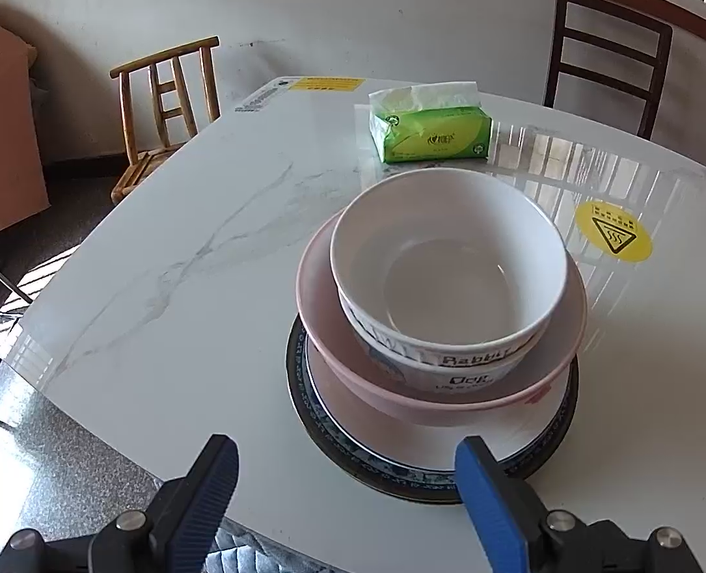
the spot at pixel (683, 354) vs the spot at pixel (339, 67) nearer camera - the spot at pixel (683, 354)
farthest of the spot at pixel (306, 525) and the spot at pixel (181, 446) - the spot at pixel (181, 446)
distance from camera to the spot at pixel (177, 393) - 28.0 cm
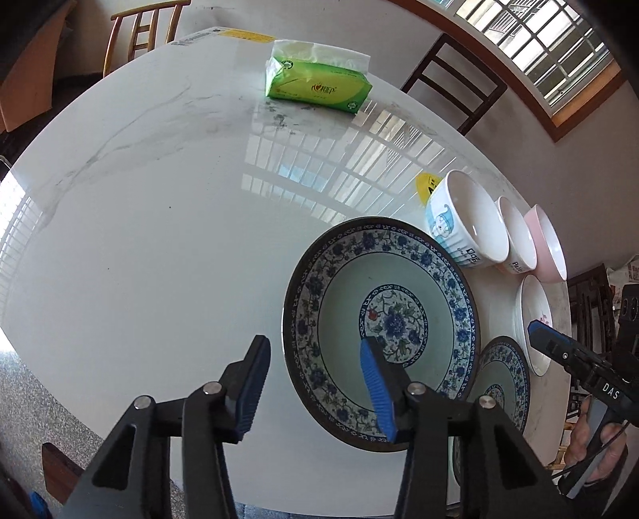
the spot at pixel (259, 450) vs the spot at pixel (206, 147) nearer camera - the spot at pixel (259, 450)
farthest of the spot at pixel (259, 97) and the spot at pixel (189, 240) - the spot at pixel (259, 97)
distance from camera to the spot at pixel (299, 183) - 22.4 cm
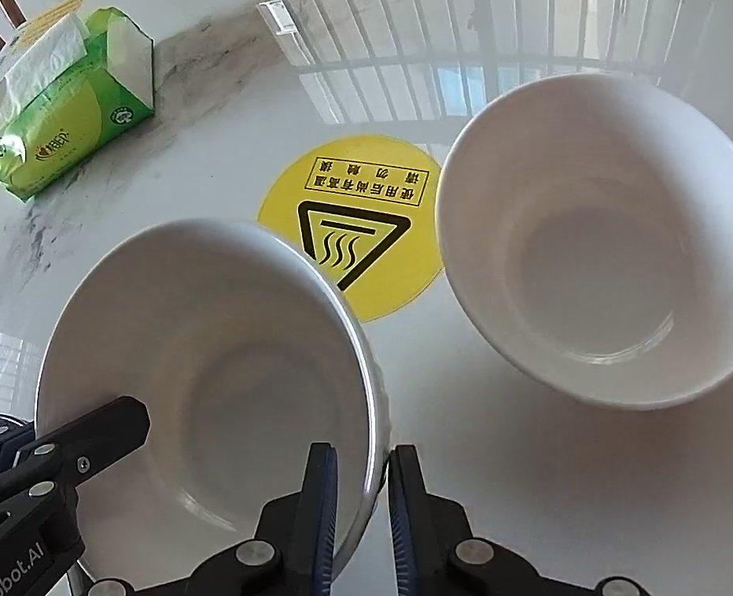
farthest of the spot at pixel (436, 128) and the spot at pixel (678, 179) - the spot at pixel (436, 128)
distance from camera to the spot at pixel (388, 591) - 16.9 cm
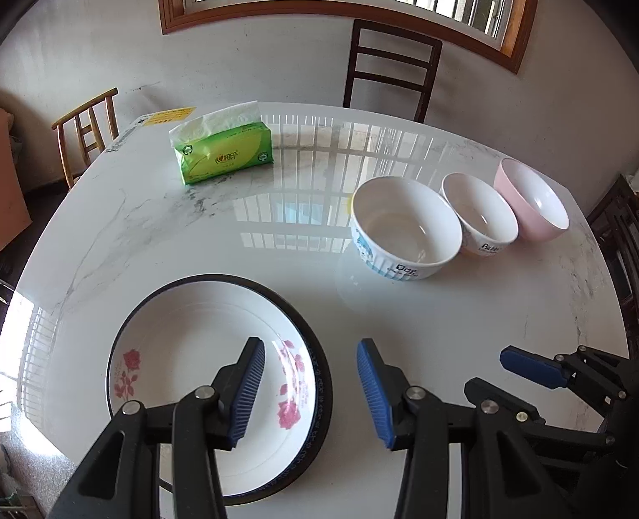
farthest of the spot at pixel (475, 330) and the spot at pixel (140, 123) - the spot at pixel (140, 123)
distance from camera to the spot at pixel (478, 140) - 103.6 cm
